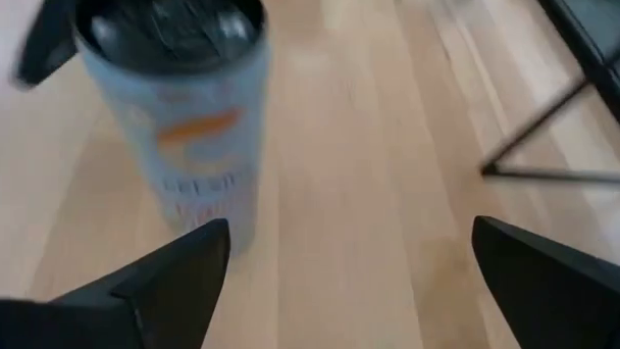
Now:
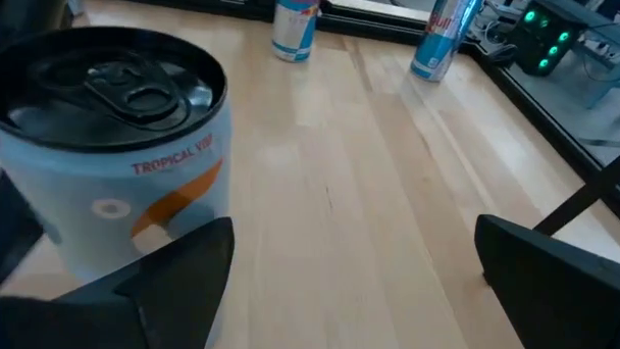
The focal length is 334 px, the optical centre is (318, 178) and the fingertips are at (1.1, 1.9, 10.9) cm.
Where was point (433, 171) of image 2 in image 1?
[452, 82]
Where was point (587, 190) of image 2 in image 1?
[588, 84]
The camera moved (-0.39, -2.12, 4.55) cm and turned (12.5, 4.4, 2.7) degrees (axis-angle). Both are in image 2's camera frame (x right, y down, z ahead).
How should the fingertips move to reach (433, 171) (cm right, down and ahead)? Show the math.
Match in image 1: (452, 82)
Lens distortion: small
With the camera's turn undone = (452, 82) rotated by (-12.5, -4.4, -2.7) degrees = (416, 154)
Disparity in x = 416 - 433 = -17 px
Pixels from centre = 416 - 318 = 98 px
Depth = (focal length * move right - pixels from centre * move ahead) / disparity = (334 * (-0.39) - 98 * 4.55) / (-17) = (-130.26 - 445.9) / (-17) = -576.16 / (-17) = 33.9 cm
Right of the camera = (x - centre x) * depth / focal length = (433 - 318) * 33.9 / 334 = 11.7 cm
Down from the camera = (y - centre y) * depth / focal length = (171 - 178) * 33.9 / 334 = -0.7 cm
Offset = (right, down, depth) - fingertips = (11.7, -0.7, 33.9) - (1.1, 1.9, 10.9) = (10.6, -2.6, 23.0) cm
If I closed now, would that point be between the fingertips? no
